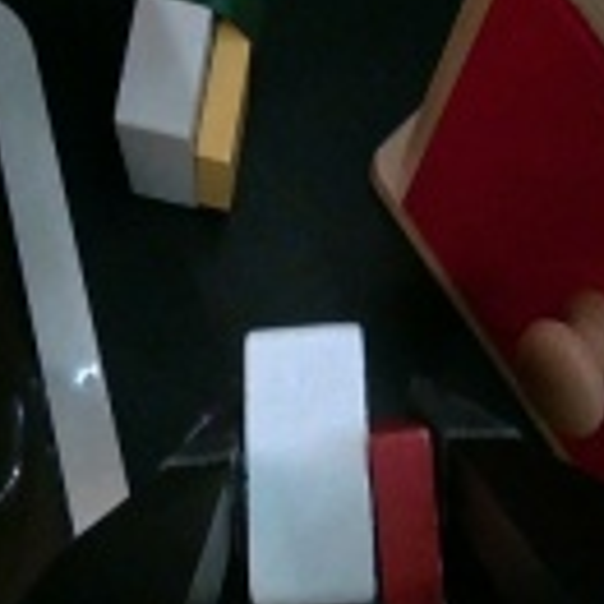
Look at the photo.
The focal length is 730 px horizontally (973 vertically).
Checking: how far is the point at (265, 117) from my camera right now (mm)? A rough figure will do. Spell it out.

Two hundred seventy-four millimetres.

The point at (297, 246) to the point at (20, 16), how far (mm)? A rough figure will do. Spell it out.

One hundred twenty-six millimetres.

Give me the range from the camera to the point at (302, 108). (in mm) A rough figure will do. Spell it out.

Two hundred seventy-seven millimetres.

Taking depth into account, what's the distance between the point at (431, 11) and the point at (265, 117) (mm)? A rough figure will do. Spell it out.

Seventy-seven millimetres.

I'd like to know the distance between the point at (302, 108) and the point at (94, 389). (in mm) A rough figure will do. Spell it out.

One hundred ten millimetres.

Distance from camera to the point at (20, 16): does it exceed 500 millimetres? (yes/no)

No.

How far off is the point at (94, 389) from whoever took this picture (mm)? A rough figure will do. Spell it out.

Two hundred thirty-nine millimetres.

